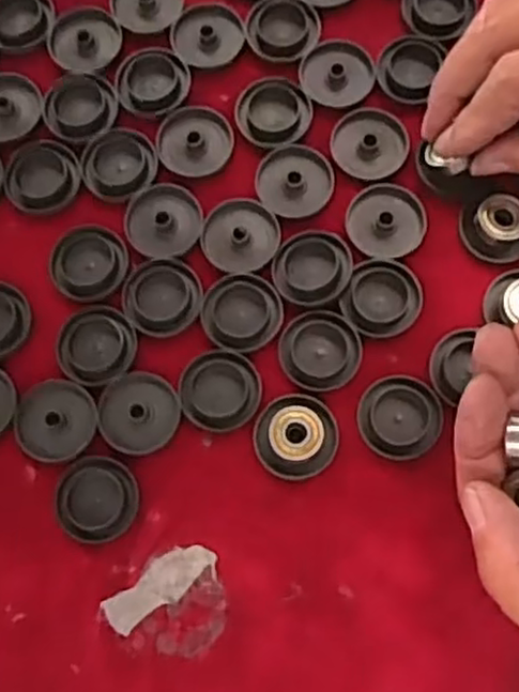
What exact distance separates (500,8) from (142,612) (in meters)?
0.262

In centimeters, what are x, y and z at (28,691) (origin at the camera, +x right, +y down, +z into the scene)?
(-8.9, 13.3, 28.8)

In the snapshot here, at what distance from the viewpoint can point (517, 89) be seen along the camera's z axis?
0.269 m

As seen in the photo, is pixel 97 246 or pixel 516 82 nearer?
pixel 516 82

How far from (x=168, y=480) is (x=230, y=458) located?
0.087 ft

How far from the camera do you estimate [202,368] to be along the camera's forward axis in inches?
12.18

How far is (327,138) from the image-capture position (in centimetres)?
33.6

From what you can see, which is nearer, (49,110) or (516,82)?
(516,82)

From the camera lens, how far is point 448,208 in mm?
323

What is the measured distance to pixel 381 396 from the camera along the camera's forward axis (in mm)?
304

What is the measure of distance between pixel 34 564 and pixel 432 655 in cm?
15.9

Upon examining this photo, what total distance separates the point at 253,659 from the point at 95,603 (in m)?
0.065

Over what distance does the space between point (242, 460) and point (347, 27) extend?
203mm

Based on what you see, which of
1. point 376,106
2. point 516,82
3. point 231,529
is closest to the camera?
point 516,82

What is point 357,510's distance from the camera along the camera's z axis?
0.296 metres

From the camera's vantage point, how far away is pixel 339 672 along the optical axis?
0.926ft

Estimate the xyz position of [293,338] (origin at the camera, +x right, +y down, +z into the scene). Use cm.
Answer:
(1.4, -0.3, 31.1)

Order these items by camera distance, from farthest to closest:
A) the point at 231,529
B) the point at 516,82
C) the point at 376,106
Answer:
the point at 376,106 > the point at 231,529 > the point at 516,82

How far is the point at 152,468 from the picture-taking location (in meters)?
0.303

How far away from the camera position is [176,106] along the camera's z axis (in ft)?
1.105

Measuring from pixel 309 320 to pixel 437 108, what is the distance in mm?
100

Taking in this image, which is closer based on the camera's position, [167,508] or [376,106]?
[167,508]

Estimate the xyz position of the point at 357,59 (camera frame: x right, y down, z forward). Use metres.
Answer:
(0.044, -0.129, 0.343)
